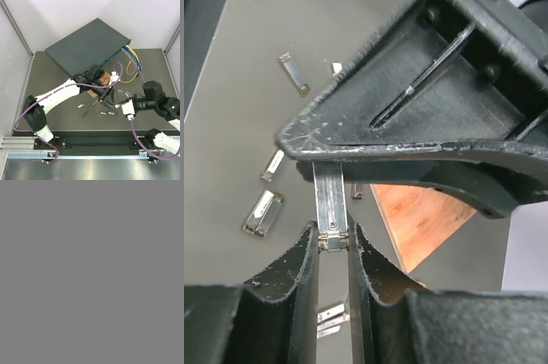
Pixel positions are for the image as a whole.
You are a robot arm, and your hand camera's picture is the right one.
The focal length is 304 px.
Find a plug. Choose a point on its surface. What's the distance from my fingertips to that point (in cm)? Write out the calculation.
Where the fingertips would meet: at (335, 229), depth: about 14.9 cm
Plug: at (328, 194), depth: about 13.8 cm
Ahead = object depth - fingertip depth = 13.8 - 14.9 = -1.1 cm
Right of the fingertips: about -0.3 cm
Down from the fingertips: about -1.7 cm
Straight-line distance = sqrt(ahead^2 + right^2 + down^2) = sqrt((-1.1)^2 + (-0.3)^2 + (-1.7)^2) = 2.0 cm
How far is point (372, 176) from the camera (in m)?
0.166
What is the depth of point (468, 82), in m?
0.112
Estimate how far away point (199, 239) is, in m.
0.337
